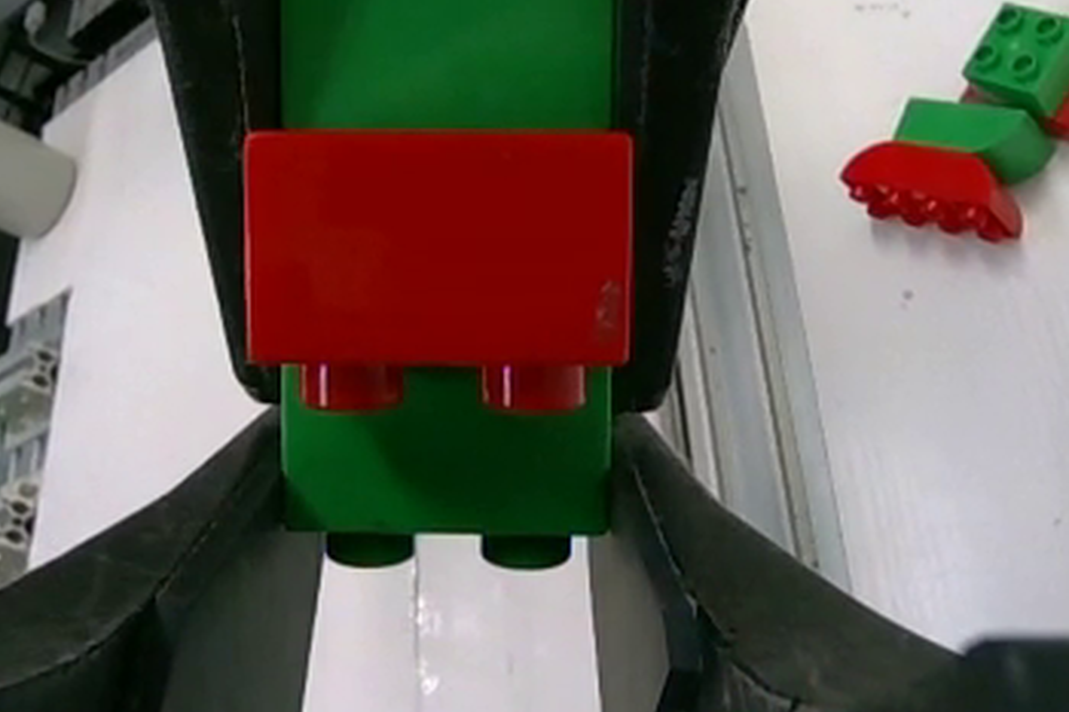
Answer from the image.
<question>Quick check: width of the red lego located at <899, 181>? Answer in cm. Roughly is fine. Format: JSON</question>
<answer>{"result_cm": 3}</answer>
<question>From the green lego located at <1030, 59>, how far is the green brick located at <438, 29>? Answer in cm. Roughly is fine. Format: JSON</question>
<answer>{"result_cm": 37}</answer>
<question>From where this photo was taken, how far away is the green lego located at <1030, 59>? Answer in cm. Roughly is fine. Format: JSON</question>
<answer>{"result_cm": 42}</answer>
